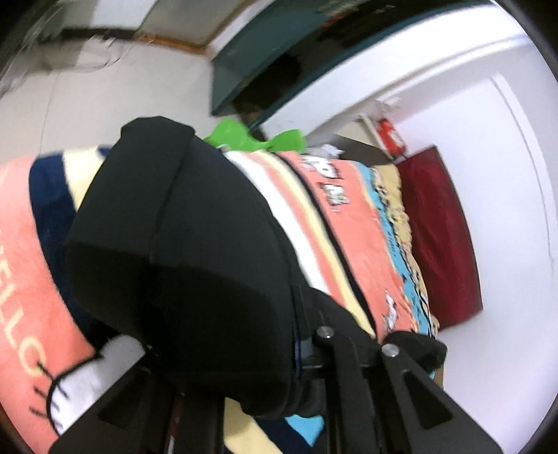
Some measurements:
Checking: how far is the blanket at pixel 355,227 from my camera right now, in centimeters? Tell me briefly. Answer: The blanket at pixel 355,227 sits 56.1 centimeters from the camera.
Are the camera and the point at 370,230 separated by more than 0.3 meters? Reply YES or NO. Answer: YES
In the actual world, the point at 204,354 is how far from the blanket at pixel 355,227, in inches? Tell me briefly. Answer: The distance separating the point at 204,354 and the blanket at pixel 355,227 is roughly 22.0 inches.
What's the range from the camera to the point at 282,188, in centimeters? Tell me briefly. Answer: Relative to the camera, the point at 282,188 sits at a depth of 36.5 centimeters.
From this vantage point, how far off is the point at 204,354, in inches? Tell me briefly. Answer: The point at 204,354 has a depth from the camera of 2.4 inches.
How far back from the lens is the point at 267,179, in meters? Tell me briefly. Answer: From the lens, the point at 267,179 is about 0.346 meters away.
